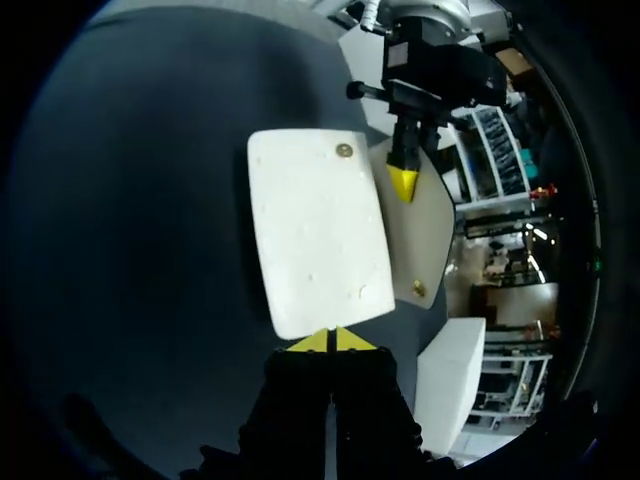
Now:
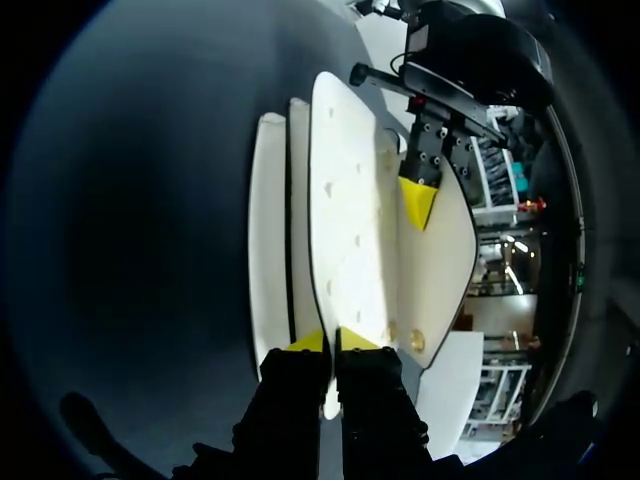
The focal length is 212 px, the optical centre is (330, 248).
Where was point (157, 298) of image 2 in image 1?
[208, 278]
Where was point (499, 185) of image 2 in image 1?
[510, 173]
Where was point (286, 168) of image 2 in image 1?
hidden
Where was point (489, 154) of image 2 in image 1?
[497, 143]
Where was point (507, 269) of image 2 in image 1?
[529, 258]
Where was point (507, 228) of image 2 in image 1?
[523, 216]
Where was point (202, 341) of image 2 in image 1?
[232, 301]
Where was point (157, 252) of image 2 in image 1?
[207, 254]
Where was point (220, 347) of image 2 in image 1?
[242, 306]
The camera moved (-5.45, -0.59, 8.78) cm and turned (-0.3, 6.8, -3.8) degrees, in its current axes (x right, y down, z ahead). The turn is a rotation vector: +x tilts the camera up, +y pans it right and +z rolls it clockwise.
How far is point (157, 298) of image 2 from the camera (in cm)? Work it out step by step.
Same point in image 1: (208, 278)
Lens distortion: too large to triangulate
Depth by eye ~ 7.9 cm
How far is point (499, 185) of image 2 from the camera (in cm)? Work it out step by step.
Same point in image 1: (510, 173)
Lens distortion: too large to triangulate
Depth by eye ~ 173.6 cm
